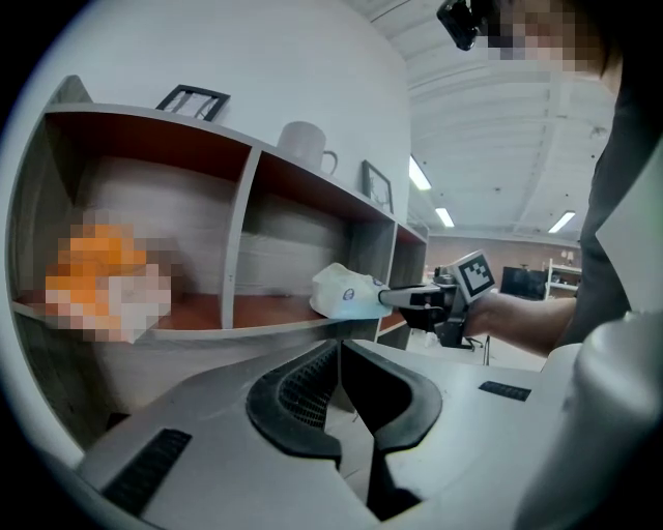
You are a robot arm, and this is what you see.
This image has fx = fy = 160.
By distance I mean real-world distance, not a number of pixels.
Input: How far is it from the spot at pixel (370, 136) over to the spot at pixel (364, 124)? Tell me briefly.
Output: About 1.8 in, straight-line.
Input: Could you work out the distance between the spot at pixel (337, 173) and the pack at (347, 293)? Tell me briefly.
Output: Around 12.4 in.
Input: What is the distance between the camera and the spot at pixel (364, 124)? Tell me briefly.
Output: Approximately 16.5 in.
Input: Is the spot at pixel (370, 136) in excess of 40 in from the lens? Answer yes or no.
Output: no
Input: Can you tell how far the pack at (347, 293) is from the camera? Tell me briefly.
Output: Approximately 9.4 in.
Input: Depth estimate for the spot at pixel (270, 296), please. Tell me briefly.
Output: Maybe 11.7 in.
